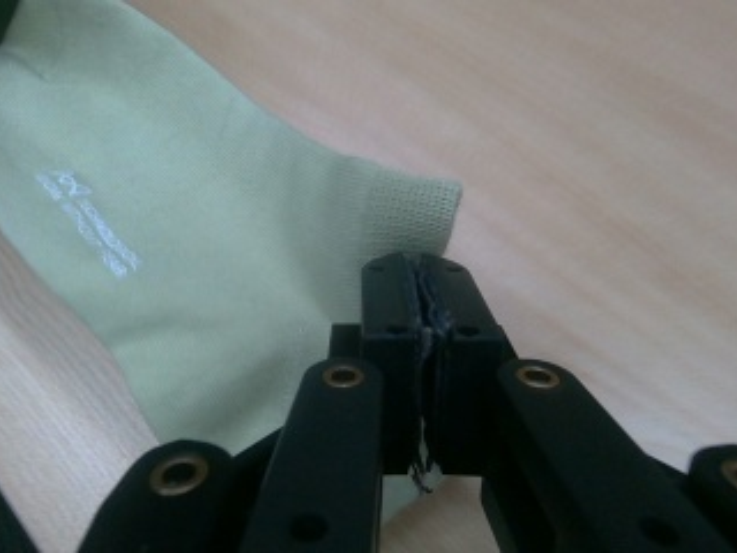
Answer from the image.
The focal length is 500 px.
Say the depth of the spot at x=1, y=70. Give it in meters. 0.163
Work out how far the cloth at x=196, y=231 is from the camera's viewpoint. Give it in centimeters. 14.9
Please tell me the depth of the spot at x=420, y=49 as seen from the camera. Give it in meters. 0.207
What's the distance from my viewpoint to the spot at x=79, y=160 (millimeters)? 160
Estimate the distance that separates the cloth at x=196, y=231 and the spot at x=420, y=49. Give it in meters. 0.123
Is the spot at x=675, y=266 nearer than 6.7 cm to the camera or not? No.
